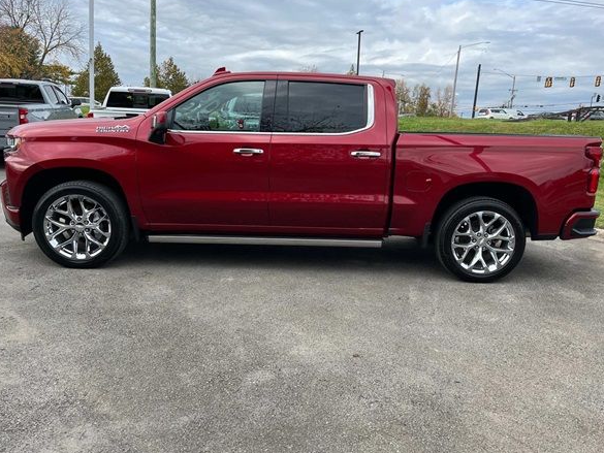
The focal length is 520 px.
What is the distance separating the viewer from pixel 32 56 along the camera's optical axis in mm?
43430

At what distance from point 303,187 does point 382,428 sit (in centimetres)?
266

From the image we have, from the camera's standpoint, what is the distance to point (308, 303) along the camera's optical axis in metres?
4.37

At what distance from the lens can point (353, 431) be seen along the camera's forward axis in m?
2.68

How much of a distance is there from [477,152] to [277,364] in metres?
2.84

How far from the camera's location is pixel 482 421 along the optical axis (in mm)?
2804

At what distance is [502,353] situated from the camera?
3.60m

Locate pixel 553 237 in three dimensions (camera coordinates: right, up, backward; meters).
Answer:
(2.48, -0.11, -5.09)

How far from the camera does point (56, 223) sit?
16.4 feet

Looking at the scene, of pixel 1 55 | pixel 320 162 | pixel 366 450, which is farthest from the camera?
pixel 1 55

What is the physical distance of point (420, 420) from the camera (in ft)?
9.18

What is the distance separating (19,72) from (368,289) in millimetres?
44898

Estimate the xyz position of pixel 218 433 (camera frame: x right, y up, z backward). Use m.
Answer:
(-0.42, -1.04, -2.64)

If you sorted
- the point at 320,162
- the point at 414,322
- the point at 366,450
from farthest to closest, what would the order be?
1. the point at 320,162
2. the point at 414,322
3. the point at 366,450

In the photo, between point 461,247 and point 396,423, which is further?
point 461,247

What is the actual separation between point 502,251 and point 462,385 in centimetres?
218

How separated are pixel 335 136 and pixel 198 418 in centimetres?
293

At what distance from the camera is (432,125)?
25.4m

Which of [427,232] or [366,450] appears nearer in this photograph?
[366,450]

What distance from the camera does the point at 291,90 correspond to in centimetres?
501

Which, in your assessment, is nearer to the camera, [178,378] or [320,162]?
[178,378]

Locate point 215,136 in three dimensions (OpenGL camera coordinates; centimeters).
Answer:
(-81, 84, -489)

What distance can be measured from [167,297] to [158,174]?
1218mm
